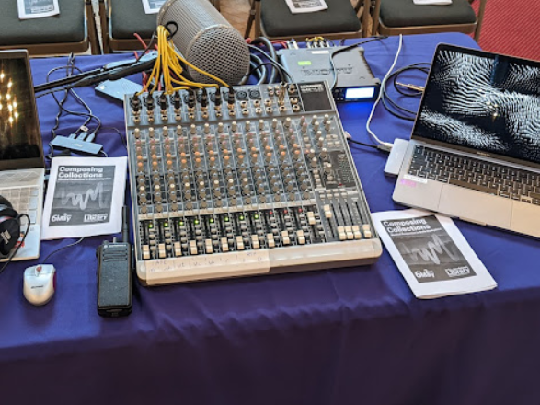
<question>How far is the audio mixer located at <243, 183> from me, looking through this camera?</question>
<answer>around 132cm</answer>
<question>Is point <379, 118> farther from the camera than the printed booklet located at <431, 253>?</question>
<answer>yes</answer>
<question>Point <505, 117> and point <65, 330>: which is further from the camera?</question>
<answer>point <505, 117></answer>
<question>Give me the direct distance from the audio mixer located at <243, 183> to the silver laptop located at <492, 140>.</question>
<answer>around 46cm</answer>
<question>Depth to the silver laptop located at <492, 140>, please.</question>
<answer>around 142cm</answer>
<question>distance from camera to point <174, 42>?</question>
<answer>around 158cm</answer>
